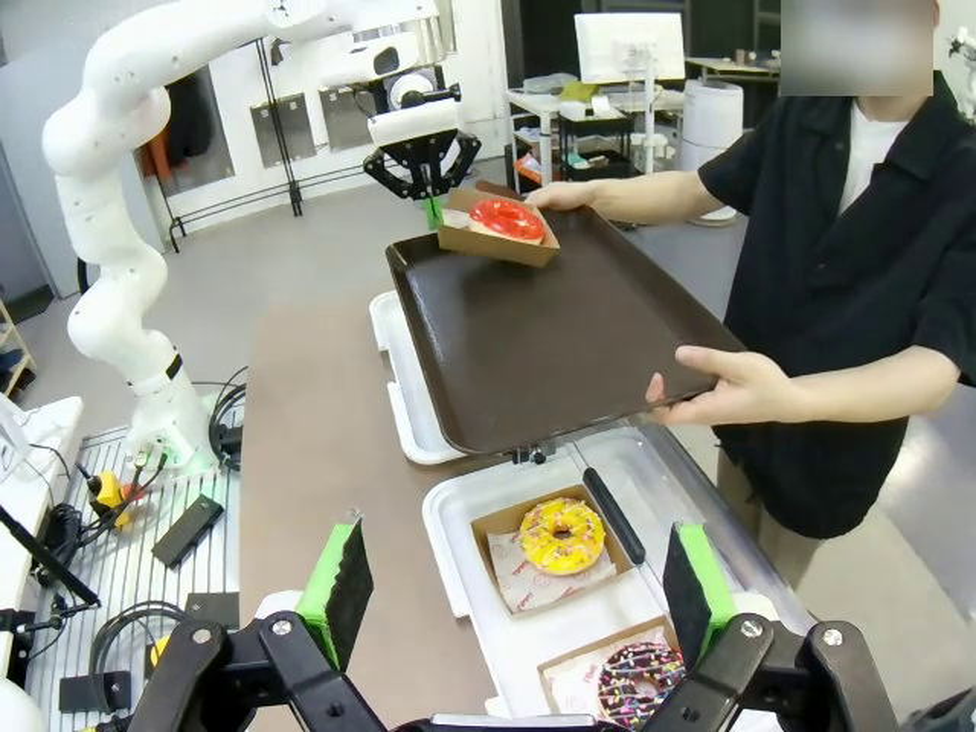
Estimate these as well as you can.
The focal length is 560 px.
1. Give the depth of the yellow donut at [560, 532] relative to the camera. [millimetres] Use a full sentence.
From the viewpoint of this photo, the yellow donut at [560, 532] is 595 mm away.
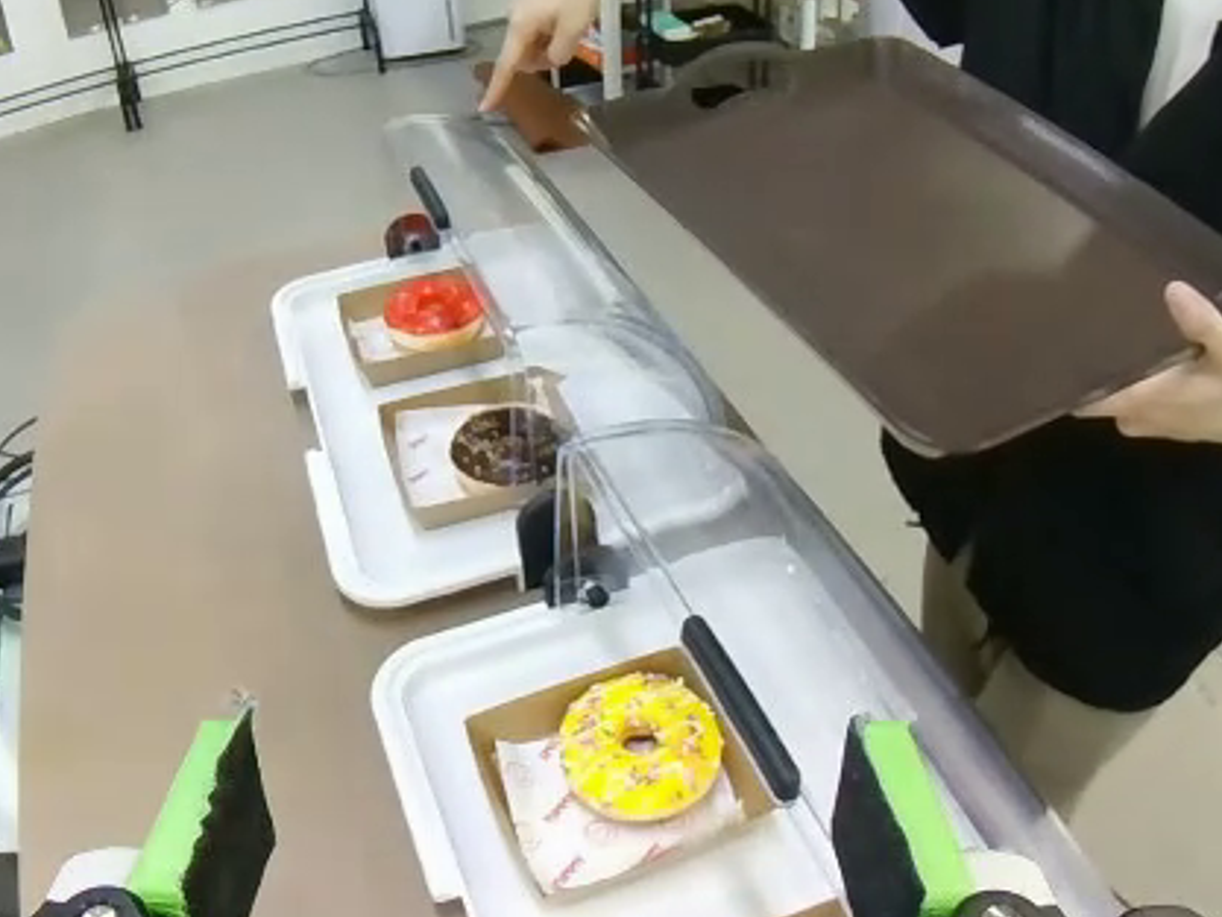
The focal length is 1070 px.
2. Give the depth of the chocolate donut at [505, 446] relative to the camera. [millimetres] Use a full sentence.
From the viewpoint of this photo, the chocolate donut at [505, 446] is 797 mm away.
